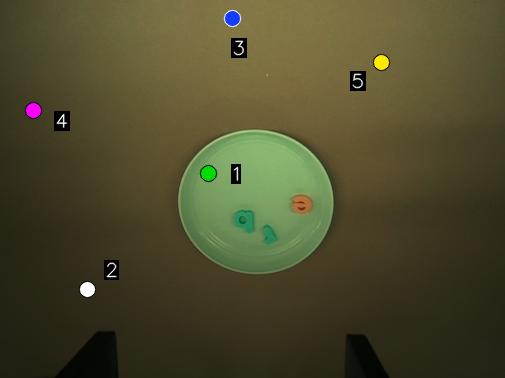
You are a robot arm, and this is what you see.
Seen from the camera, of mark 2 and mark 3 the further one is mark 2.
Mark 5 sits 18 inches from the camera.
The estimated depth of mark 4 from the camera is 20 inches.
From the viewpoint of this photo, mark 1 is 20 inches away.
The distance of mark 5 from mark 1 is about 10 inches.
